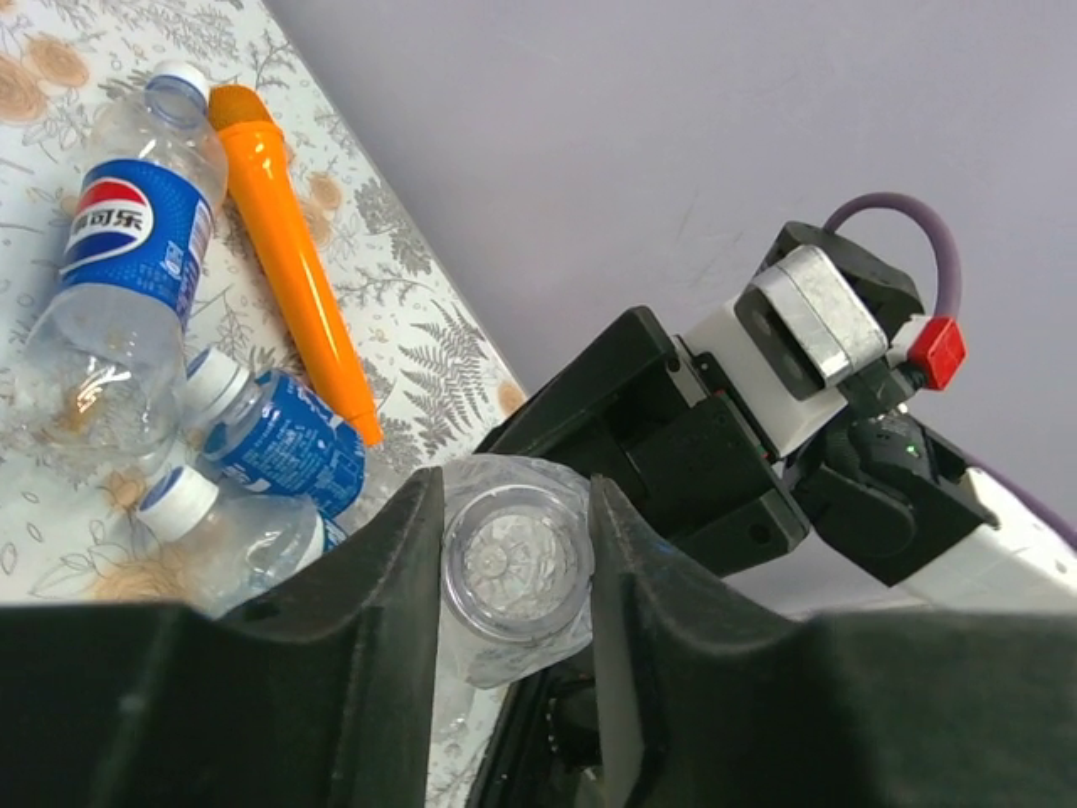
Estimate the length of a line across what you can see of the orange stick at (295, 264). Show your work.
Physical size ~ 3.4 cm
Endpoints: (265, 275), (318, 257)
Apparent size = sqrt((318 - 265)**2 + (275 - 257)**2) = 56 px
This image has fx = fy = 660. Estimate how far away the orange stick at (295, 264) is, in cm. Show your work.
Distance from the camera = focal length * physical size / apparent size = 660 * 3.4 / 56 = 40.1 cm
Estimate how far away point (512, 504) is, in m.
0.138
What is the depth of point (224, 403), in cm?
31.7
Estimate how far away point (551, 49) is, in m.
0.514
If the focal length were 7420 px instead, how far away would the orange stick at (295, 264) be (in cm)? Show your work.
Distance from the camera = focal length * physical size / apparent size = 7420 * 3.4 / 56 = 450.5 cm
